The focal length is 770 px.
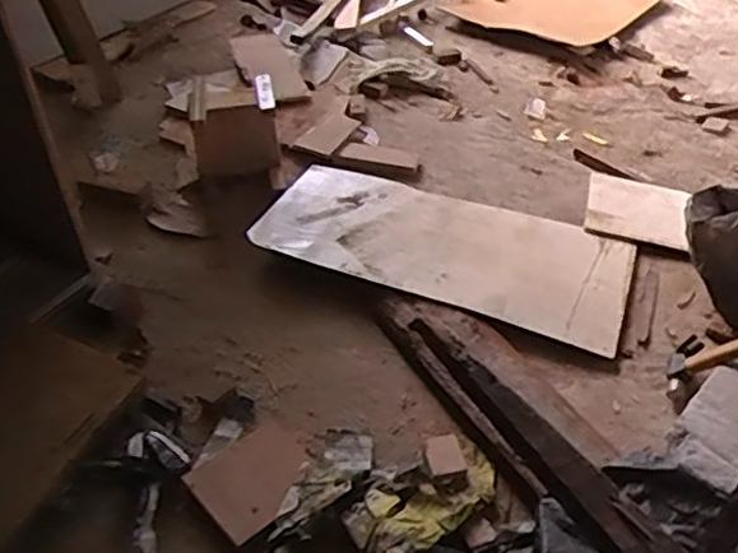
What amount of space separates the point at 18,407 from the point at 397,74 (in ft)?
3.289

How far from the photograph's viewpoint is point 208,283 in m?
1.144

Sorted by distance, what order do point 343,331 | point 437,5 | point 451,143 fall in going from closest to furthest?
point 343,331
point 451,143
point 437,5

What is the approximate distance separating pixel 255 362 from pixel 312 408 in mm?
113

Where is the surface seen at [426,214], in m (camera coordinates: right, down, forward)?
(0.091, -0.098, 1.222)

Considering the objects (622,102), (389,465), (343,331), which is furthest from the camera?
(622,102)

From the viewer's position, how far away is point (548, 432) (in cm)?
39.4

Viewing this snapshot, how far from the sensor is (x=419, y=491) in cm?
86.0

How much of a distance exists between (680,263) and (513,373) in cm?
38.0

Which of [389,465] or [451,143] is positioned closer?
[389,465]

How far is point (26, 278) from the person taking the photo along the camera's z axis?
1124 millimetres

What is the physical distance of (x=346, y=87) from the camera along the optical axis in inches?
61.54

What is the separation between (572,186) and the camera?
1331 millimetres

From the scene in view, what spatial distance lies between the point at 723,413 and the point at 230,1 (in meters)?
1.483

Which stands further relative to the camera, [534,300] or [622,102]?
[622,102]

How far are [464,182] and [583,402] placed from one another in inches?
19.52

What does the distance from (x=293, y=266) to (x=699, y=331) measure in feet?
1.952

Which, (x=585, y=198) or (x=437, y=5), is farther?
(x=437, y=5)

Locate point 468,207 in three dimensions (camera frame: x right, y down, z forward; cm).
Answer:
(16.4, -11.4, 126.1)

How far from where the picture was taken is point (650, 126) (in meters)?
1.550

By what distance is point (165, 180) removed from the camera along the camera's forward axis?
4.373ft

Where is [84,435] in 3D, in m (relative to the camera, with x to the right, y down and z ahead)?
(-0.327, 0.183, 0.909)

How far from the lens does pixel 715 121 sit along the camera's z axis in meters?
1.561
